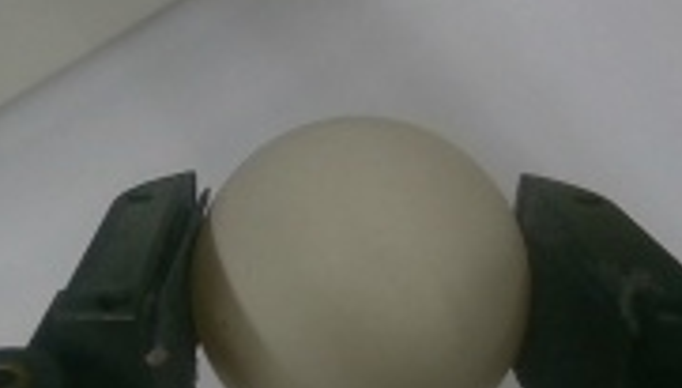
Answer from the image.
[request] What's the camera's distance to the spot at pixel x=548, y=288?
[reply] 9.3 centimetres.
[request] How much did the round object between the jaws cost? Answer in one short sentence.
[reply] I can't tell its price from the photo.
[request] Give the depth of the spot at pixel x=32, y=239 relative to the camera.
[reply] 26.4 centimetres.
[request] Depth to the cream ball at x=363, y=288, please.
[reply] 8.8 centimetres.
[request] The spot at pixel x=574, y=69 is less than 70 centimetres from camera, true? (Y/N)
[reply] Y.
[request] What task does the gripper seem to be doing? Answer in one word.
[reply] Grasping
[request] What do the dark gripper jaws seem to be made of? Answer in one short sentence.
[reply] They look like they are made of dark plastic or rubber.
